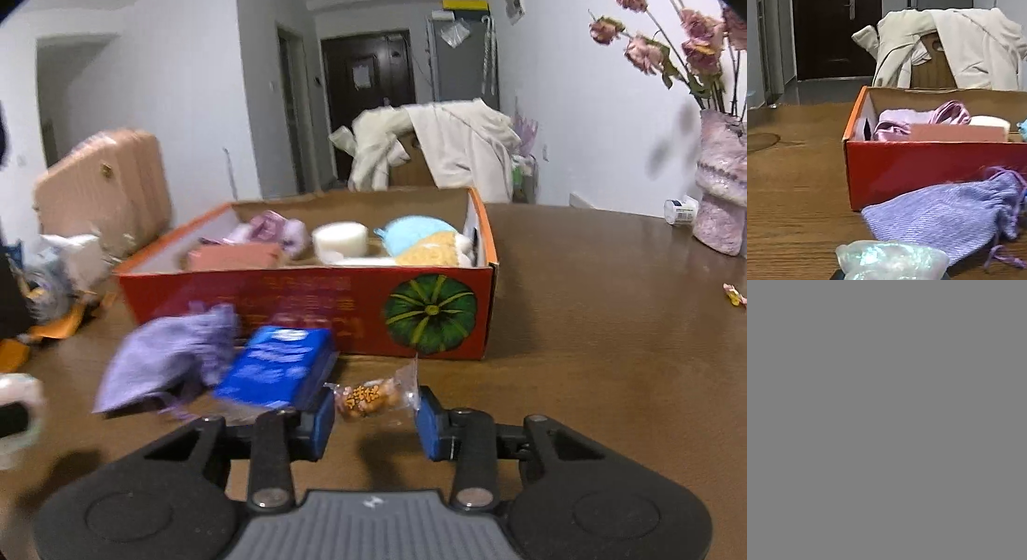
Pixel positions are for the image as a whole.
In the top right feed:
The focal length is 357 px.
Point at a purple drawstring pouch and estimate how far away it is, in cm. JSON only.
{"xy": [951, 214], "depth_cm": 26.4}
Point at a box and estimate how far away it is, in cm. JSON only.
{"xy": [988, 169], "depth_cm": 30.5}
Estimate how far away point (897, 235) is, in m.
0.265
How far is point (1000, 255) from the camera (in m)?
0.270
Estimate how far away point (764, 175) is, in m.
0.406
